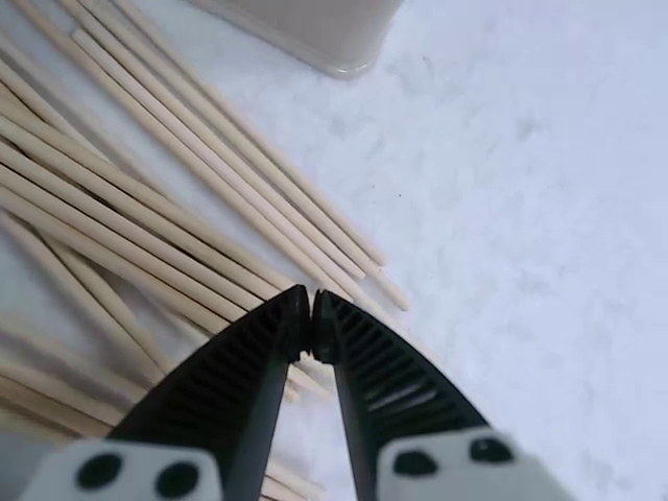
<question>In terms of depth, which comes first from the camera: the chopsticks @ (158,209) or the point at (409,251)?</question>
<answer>Looks like the chopsticks @ (158,209).</answer>
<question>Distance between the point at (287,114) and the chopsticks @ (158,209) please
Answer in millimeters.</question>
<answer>They're about 71mm apart.</answer>
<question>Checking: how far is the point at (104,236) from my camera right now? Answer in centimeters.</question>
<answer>Approximately 16.1cm.</answer>
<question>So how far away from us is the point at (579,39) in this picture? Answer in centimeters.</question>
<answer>28.5cm from the camera.</answer>
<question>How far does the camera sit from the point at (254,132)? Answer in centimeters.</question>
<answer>19.2cm.</answer>
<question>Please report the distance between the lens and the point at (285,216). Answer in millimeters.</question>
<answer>Roughly 185mm.</answer>
